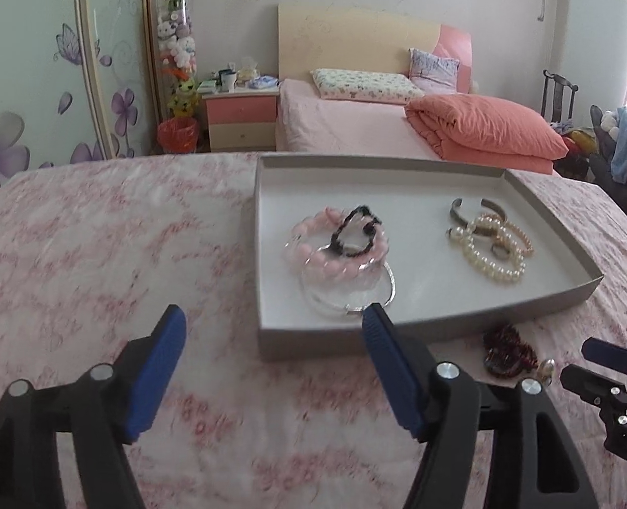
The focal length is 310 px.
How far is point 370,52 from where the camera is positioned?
1.788m

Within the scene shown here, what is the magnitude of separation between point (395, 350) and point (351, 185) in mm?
257

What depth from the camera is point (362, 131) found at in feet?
4.191

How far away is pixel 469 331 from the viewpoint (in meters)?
0.191

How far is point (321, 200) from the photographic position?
12.02 inches

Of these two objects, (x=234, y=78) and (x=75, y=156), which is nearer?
(x=75, y=156)

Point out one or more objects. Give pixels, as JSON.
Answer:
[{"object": "black bead bracelet", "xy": [358, 231]}, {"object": "thin silver bangle", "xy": [393, 284]}, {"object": "pink bead bracelet", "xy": [331, 269]}]

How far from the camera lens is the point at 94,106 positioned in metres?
1.051

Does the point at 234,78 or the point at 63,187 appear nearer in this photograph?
the point at 63,187

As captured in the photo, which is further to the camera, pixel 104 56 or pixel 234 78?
pixel 234 78

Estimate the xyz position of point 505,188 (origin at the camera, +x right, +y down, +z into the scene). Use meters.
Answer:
(0.257, -0.081, 0.351)

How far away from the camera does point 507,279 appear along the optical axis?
0.794 ft

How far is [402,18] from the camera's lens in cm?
164.4

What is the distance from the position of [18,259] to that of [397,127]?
147.4 centimetres

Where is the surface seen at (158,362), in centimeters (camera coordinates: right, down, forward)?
(-4.6, 3.4, 8.2)

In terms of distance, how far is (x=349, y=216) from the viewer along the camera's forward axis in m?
0.265

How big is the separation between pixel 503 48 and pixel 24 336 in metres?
3.092

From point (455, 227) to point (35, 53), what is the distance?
1296mm
